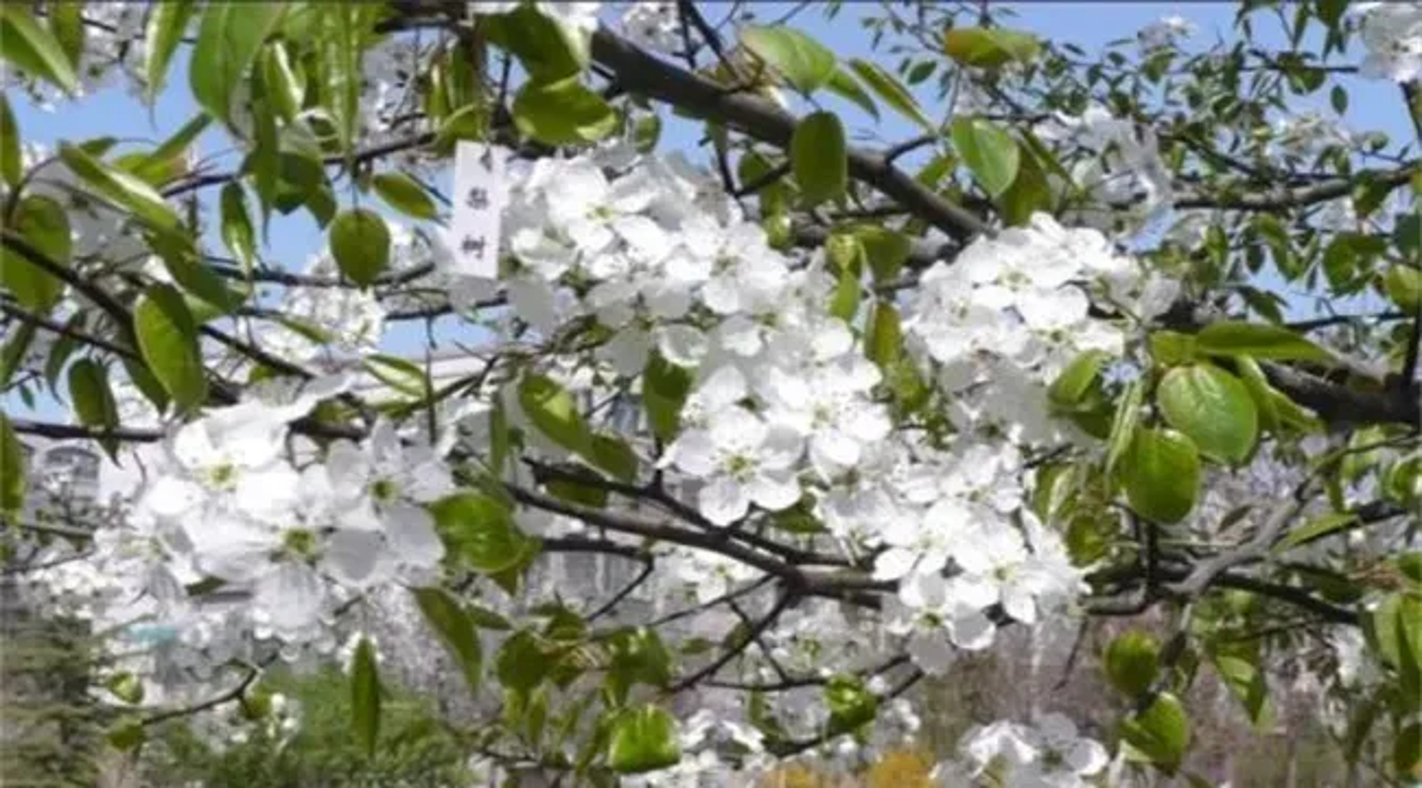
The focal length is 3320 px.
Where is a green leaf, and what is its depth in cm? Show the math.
Location: (1259, 342)
Edges: (1195, 335), (1331, 355)
Span in the image = √((1331 - 1195)² + (355 - 335)²) = 137 px
Physical span ≈ 7.2 cm
Depth = focal length × physical span / span in the image = 3320 × 7.2 / 137 = 174.5 cm
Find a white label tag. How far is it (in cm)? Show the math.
Location: (478, 209)
Edges: (475, 274), (480, 143)
Span in the image = √((480 - 475)² + (274 - 143)²) = 131 px
Physical span ≈ 6.5 cm
Depth = focal length × physical span / span in the image = 3320 × 6.5 / 131 = 164.7 cm
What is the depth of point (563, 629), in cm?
199.6
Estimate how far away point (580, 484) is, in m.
1.86
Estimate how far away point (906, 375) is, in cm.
182.2
